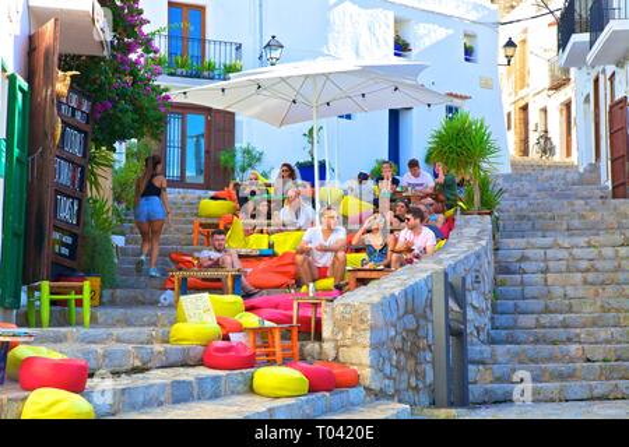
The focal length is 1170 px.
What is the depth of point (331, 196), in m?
16.062
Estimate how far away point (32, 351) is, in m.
7.125
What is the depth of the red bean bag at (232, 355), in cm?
838.3
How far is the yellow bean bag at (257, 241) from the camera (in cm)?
1410.9
